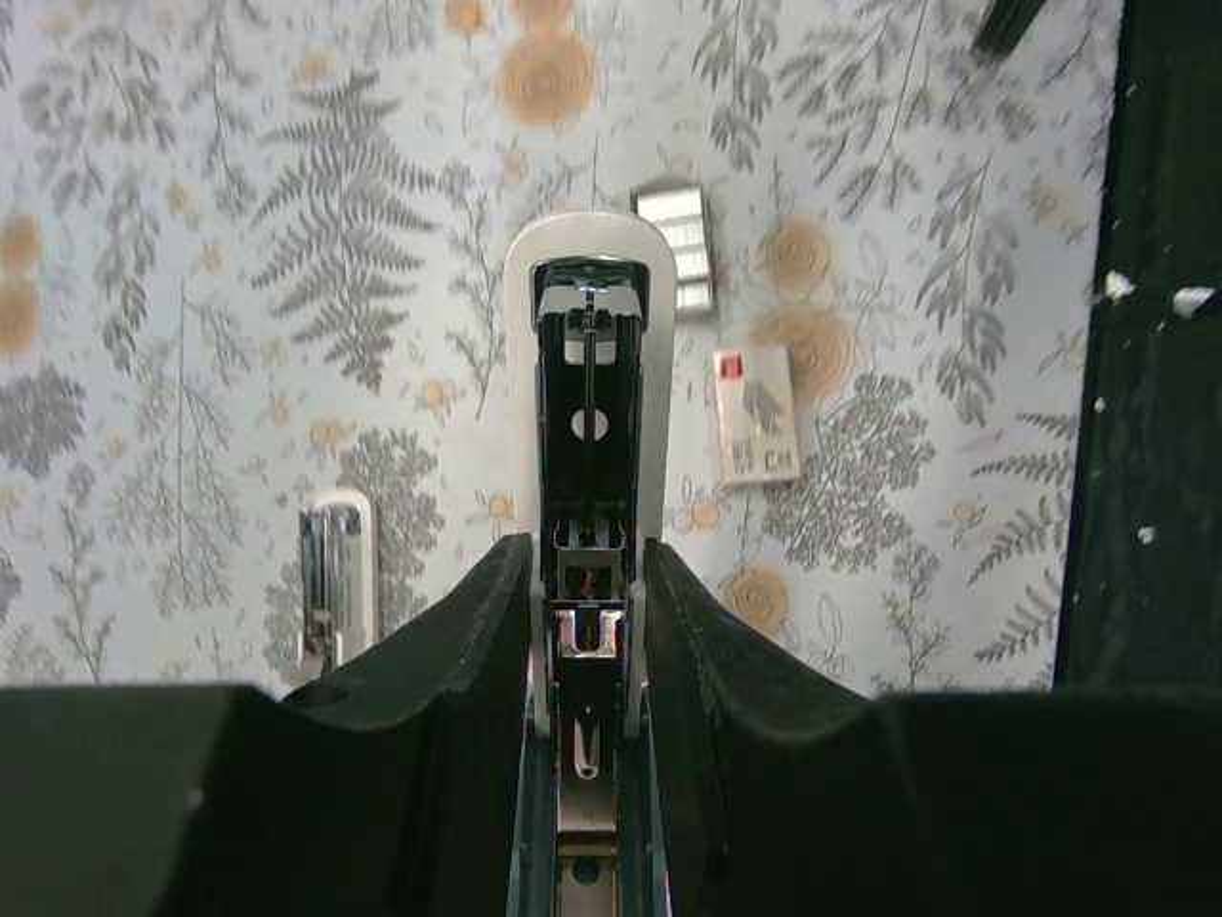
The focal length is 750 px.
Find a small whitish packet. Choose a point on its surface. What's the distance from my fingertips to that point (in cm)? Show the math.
Where the fingertips would meet: at (589, 556), depth ≈ 14.9 cm
Small whitish packet: at (757, 438), depth ≈ 29.5 cm
Forward = object depth - fingertip depth = 29.5 - 14.9 = 14.6 cm
Right of the fingertips ≈ 6.5 cm
Down from the fingertips ≈ -2.9 cm
Straight-line distance = √(forward² + right² + down²) = √(14.6² + 6.5² + (-2.9)²) = 16.2 cm
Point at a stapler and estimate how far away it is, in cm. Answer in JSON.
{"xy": [575, 740], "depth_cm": 13.6}
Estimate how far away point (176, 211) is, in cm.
37.9
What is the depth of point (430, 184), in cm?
35.1
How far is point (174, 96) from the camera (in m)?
0.384
